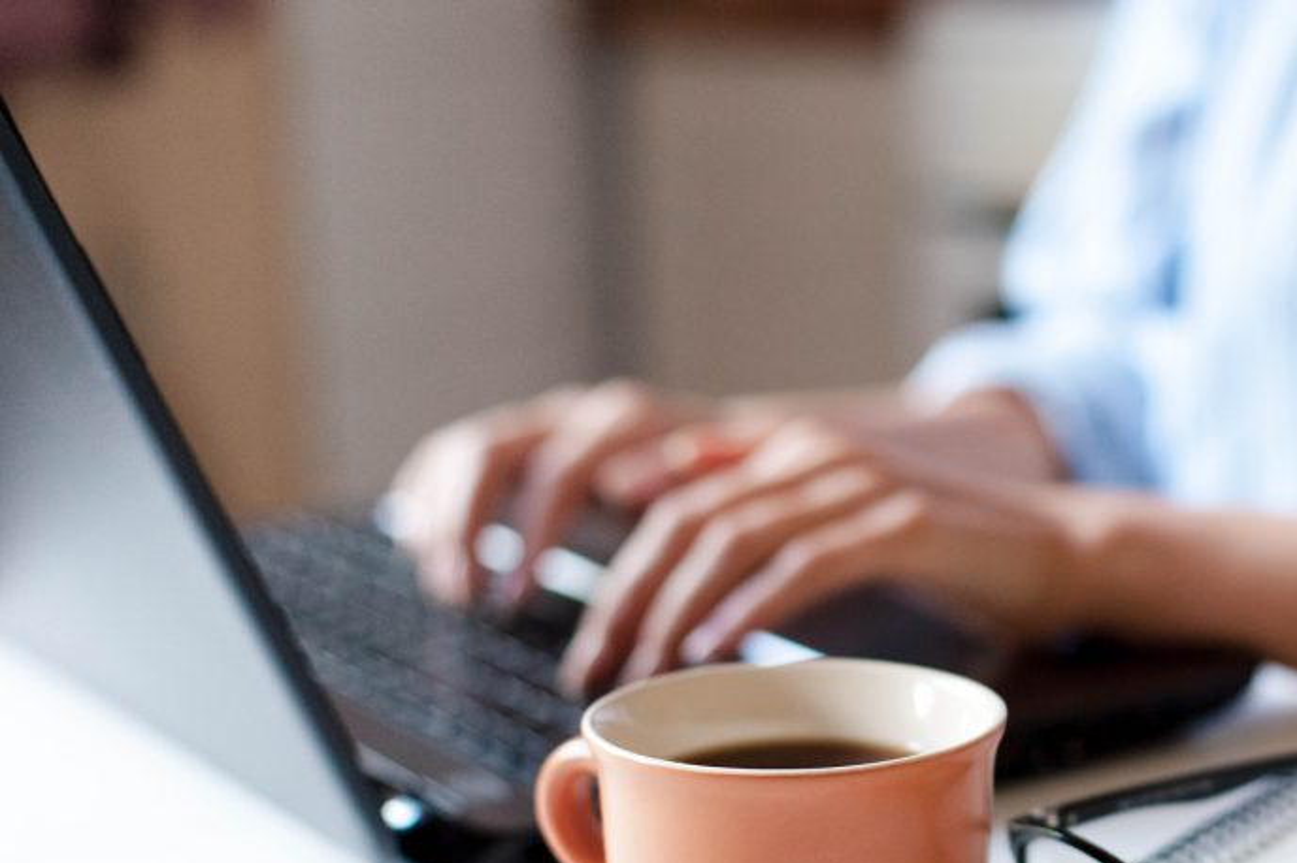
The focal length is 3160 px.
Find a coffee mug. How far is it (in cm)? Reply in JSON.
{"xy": [783, 860], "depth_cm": 61.9}
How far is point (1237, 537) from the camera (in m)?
0.918
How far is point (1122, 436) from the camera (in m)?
1.202
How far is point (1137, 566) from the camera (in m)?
0.904
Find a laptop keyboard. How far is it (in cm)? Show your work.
Location: (417, 647)
Edges: (249, 532), (555, 745)
Apparent size = √((555 - 249)² + (745 - 532)²) = 373 px
Physical size ≈ 10.5 cm
Depth = focal length · physical size / apparent size = 3160 · 10.5 / 373 = 89.0 cm
